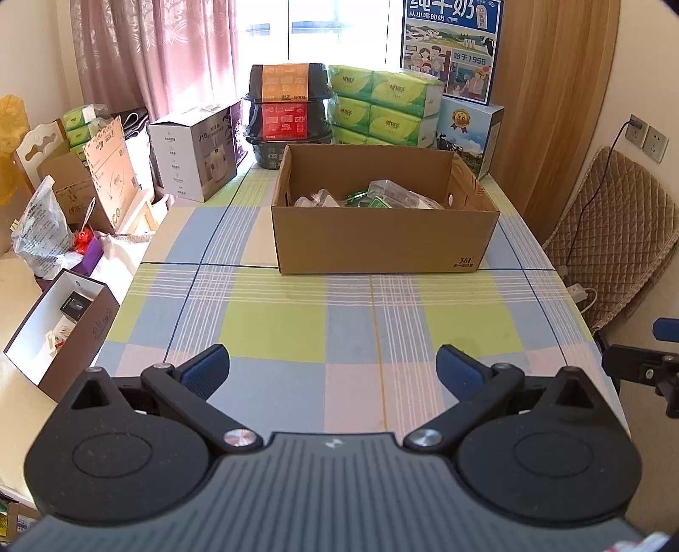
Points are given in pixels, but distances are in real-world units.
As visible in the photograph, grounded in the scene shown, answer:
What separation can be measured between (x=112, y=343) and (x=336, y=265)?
37.5 cm

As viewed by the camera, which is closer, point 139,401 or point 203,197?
point 139,401

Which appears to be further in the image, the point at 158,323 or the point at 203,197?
the point at 203,197

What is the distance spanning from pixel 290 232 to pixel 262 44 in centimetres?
147.4

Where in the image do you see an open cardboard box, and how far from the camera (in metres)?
[381,242], 0.460 metres

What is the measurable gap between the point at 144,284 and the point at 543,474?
56.9 centimetres

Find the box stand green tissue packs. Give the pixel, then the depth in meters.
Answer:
[381, 106], 0.632 meters

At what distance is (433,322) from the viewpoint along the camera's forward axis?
0.44 meters

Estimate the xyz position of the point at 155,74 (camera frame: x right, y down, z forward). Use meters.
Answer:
(-0.916, -1.009, 1.213)

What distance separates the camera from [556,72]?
0.62 m

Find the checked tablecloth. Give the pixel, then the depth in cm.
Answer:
(339, 322), 44.2 cm

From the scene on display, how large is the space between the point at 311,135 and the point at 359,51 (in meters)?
1.24

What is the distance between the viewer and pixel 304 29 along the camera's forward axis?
1361 millimetres

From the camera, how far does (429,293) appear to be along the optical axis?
0.49 metres

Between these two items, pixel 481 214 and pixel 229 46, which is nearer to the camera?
pixel 481 214

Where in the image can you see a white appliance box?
(195, 148)

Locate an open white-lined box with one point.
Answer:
[55, 322]

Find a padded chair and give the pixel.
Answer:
[611,237]

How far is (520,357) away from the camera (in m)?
0.39

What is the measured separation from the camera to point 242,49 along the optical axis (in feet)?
4.11

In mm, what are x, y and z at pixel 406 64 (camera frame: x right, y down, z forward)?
(174, -488, 623)

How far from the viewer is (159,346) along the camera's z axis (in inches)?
15.45

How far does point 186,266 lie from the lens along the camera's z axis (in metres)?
0.51
